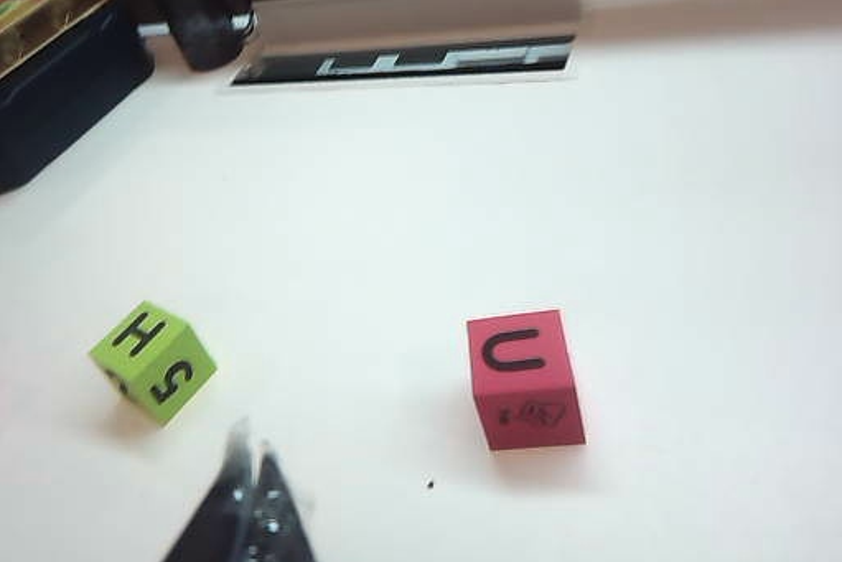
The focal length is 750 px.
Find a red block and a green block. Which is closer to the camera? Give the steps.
Red block: pixel (524, 394), depth ≈ 37.5 cm
Green block: pixel (152, 355), depth ≈ 47.5 cm
Depths: 37.5 < 47.5
Closer: red block
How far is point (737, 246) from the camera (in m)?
0.462
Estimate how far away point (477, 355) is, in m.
0.397
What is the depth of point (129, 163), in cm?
78.3
